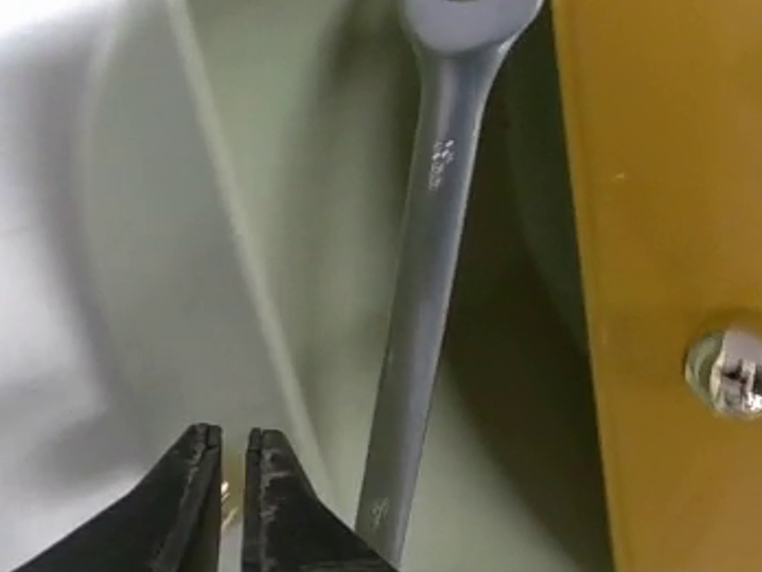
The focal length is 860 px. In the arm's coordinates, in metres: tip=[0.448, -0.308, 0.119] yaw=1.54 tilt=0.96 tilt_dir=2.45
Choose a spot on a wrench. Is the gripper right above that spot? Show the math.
Wrench: at (460, 38)
Spot straight below the gripper: (2, 361)
Offset right in the image ~ 0.062 m
Offset up in the image ~ 0.074 m
Image right, in the arm's axes = (cos(yaw), sin(yaw)) = (cos(1.54), sin(1.54)) = (0.031, 1.000)
Image up, in the arm's axes = (-sin(yaw), cos(yaw)) = (-1.000, 0.031)
Move = offset right * image right + offset up * image up = 0.062 * (0.031, 1.000) + 0.074 * (-1.000, 0.031) = (-0.072, 0.064) m
New position = tip + move = (0.448, -0.308) + (-0.072, 0.064) = (0.376, -0.244) m
Length of the move = sqrt((-0.072)**2 + 0.064**2) = 0.096 m
Lined up (within 0.02 m)? 0.096 >= 0.02, so no
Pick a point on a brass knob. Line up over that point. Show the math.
Brass knob: at (743, 367)
Spot straight below the gripper: (2, 361)
Offset right in the image ~ 0.101 m
Offset up in the image ~ 0.007 m
Image right, in the arm's axes = (cos(yaw), sin(yaw)) = (cos(1.54), sin(1.54)) = (0.031, 1.000)
Image up, in the arm's axes = (-sin(yaw), cos(yaw)) = (-1.000, 0.031)
Move = offset right * image right + offset up * image up = 0.101 * (0.031, 1.000) + 0.007 * (-1.000, 0.031) = (-0.004, 0.101) m
New position = tip + move = (0.448, -0.308) + (-0.004, 0.101) = (0.444, -0.207) m
Length of the move = sqrt((-0.004)**2 + 0.101**2) = 0.101 m
Lined up already (within 0.02 m)? 0.101 >= 0.02, so no
